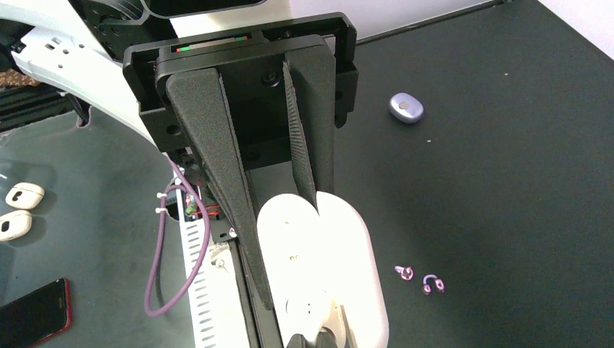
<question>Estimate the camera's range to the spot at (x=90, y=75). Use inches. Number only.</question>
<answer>13.6</answer>
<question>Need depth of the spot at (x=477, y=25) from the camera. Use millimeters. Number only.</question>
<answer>673</answer>
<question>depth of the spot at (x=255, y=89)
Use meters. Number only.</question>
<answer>0.131</answer>
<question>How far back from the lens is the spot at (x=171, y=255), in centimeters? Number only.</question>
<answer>47.7</answer>
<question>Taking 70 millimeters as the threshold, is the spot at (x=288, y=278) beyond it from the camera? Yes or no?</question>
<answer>yes</answer>
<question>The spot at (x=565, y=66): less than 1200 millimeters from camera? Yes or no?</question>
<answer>yes</answer>
